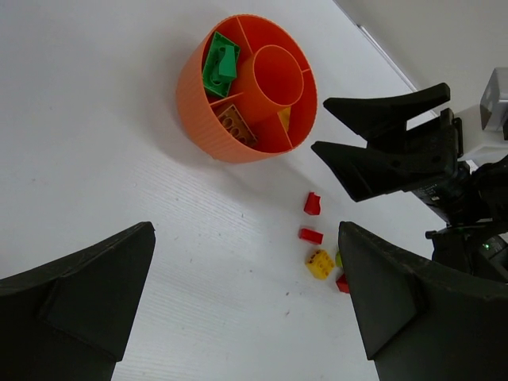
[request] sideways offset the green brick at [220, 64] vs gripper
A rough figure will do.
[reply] Left: 27 millimetres.
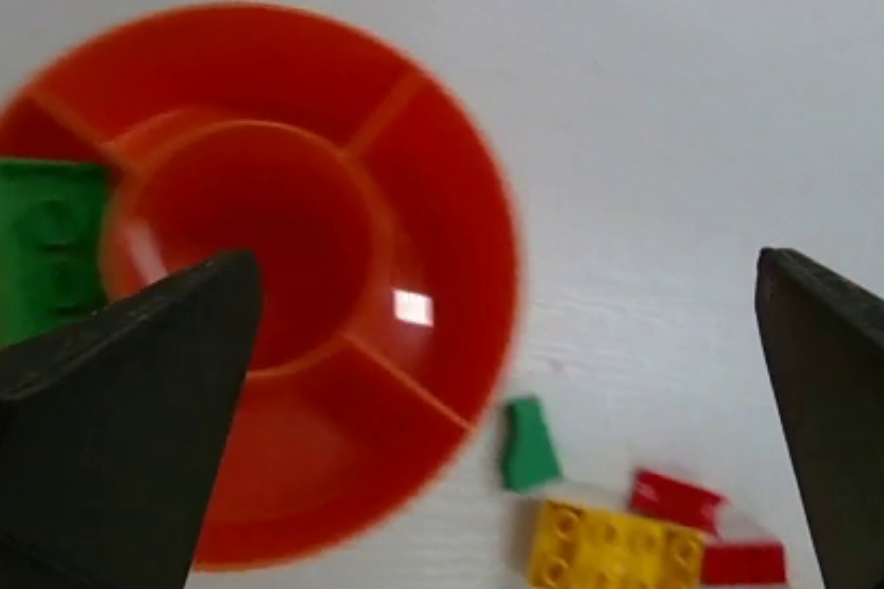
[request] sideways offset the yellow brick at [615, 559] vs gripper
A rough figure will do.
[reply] Right: 35 millimetres.
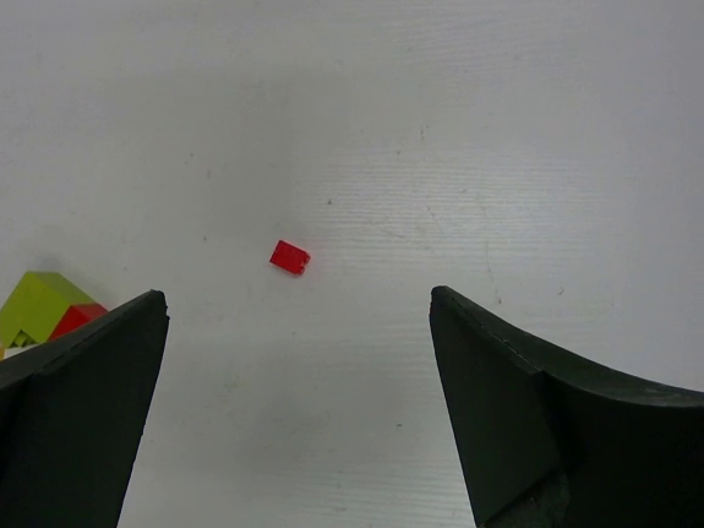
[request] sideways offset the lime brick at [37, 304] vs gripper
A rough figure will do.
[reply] Left: 170 millimetres.
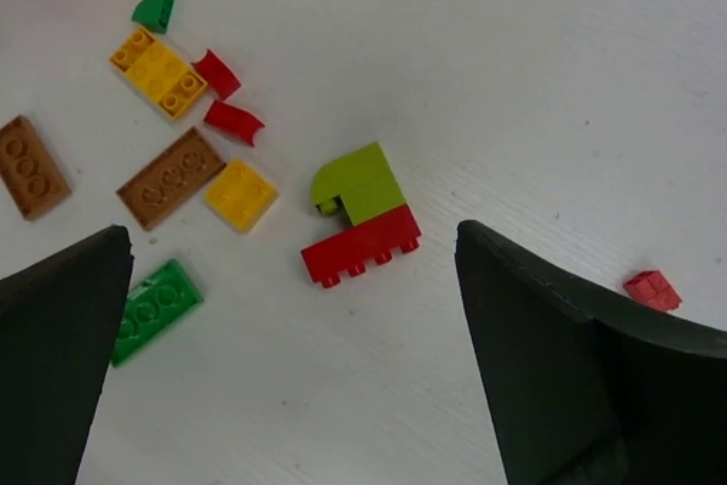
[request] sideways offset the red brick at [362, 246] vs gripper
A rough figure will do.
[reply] Right: 33 millimetres.
